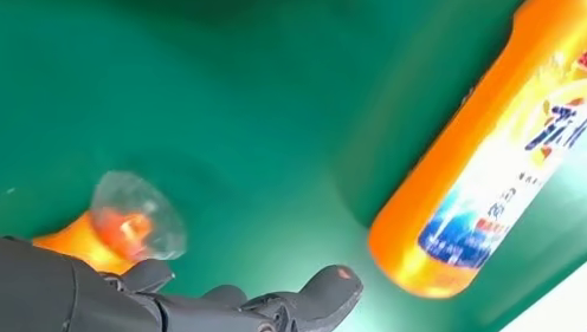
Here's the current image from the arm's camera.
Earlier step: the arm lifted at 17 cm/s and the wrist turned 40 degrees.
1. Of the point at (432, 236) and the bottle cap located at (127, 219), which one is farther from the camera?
That's the point at (432, 236).
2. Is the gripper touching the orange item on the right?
No, there is a gap between its fingers and that item.
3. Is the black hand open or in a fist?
Open
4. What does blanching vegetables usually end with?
Cooling in ice water
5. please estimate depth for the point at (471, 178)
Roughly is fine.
That's 15 inches.
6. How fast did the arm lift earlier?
17 cm/s
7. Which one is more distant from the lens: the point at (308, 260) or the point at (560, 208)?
The point at (560, 208) lies farther out.
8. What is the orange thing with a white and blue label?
A drink bottle
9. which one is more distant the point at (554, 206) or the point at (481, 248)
It's the point at (554, 206).
